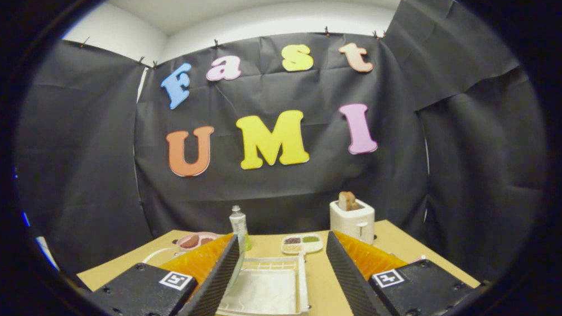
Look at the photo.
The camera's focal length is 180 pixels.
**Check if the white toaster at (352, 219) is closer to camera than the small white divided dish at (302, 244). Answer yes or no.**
yes

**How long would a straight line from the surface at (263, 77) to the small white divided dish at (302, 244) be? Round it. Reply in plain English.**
Around 97 cm, point to point.

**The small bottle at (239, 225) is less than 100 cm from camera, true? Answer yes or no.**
yes

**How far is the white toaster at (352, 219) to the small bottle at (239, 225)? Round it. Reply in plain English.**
41 cm or so.

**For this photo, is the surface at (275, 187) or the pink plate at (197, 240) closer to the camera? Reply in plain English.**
The pink plate at (197, 240) sits closer.

